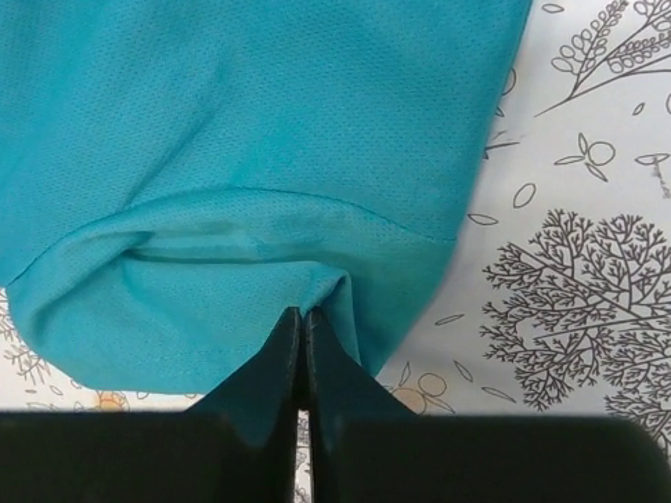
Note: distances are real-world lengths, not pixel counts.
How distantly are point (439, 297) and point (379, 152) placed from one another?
4.6cm

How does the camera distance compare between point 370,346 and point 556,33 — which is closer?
point 556,33

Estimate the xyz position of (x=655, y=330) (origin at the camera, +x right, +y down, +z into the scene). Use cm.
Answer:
(8.1, 2.0, 14.0)

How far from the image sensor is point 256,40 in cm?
15.0

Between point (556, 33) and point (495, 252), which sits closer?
point (556, 33)

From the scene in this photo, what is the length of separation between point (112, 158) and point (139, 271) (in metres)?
0.040

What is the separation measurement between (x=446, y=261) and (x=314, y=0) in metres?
0.078

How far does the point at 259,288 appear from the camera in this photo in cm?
17.1

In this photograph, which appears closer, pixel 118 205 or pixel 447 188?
pixel 447 188

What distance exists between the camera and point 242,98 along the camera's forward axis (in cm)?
15.8

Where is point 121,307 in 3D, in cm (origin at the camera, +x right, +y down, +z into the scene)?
(-7.8, 2.1, 19.5)

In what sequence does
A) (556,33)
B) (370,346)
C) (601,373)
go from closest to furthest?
(556,33) → (601,373) → (370,346)

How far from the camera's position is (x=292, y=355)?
0.348 feet

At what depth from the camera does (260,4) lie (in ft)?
0.480

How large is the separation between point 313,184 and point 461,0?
61 mm

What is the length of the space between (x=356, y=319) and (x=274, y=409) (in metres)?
0.090

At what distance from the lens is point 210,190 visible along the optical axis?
169 mm

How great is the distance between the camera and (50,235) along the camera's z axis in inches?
7.65

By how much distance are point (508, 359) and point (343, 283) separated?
2.04 inches

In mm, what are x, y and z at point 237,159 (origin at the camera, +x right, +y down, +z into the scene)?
(-30, -28, 164)

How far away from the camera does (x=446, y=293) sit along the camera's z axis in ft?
0.520

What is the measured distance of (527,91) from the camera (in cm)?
13.4

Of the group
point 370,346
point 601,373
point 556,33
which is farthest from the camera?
point 370,346
